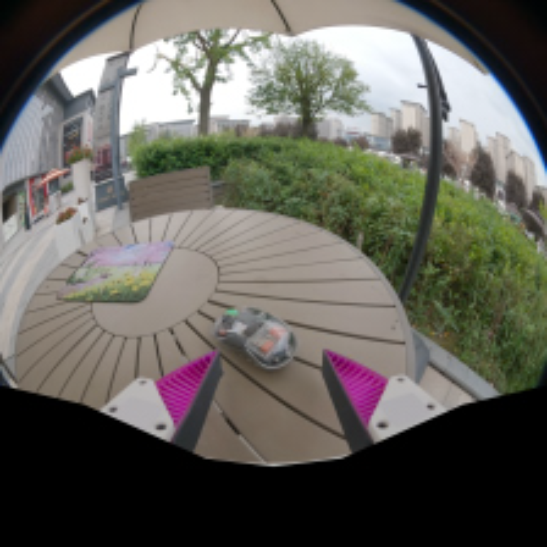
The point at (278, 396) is zero centimetres above the table.
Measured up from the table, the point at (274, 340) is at three centimetres.
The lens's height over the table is twenty centimetres.
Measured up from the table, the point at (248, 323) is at three centimetres.
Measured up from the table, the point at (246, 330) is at three centimetres.
